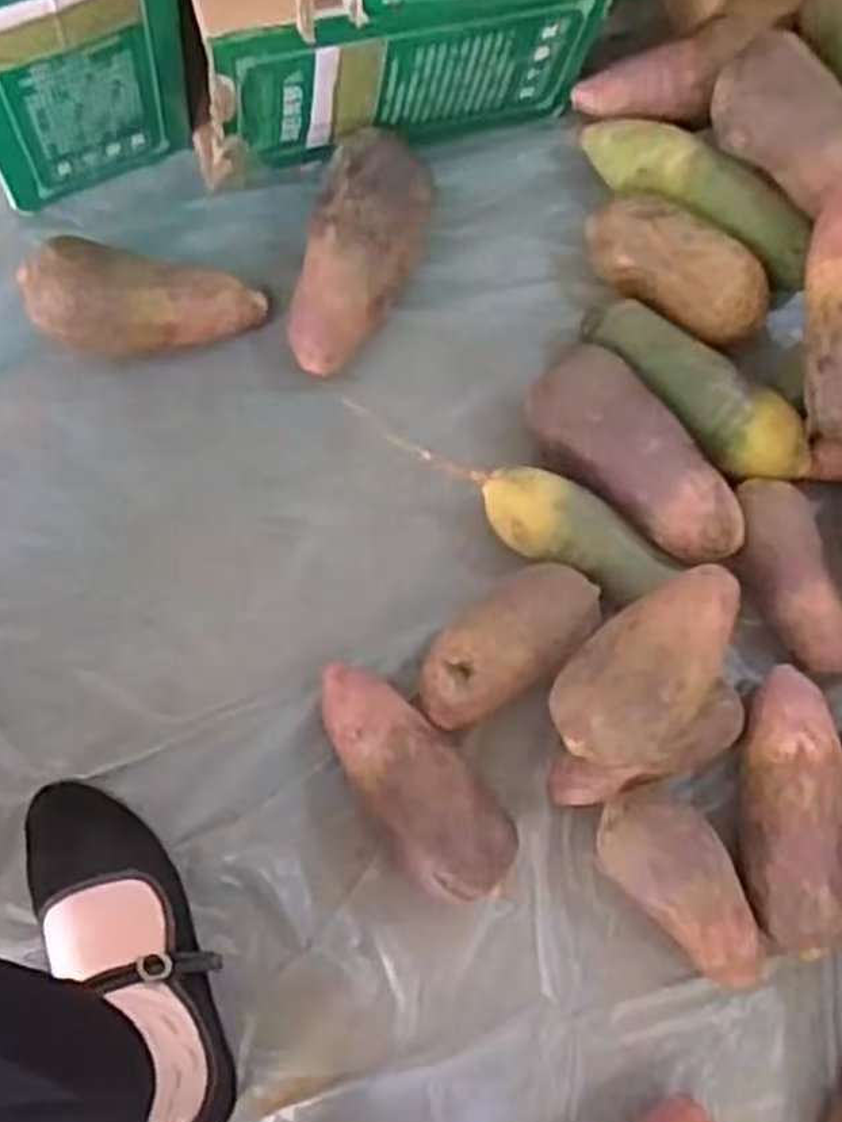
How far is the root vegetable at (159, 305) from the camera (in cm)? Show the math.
Edge pixels: (18, 267), (262, 324)
Actual size ≈ 17.0 cm
Size in pixels = √((262 − 18)² + (324 − 267)²) = 251 px
Focal length ≈ 990 px
Distance = focal length × actual size / size in pixels = 990 × 17.0 / 251 = 67.1 cm
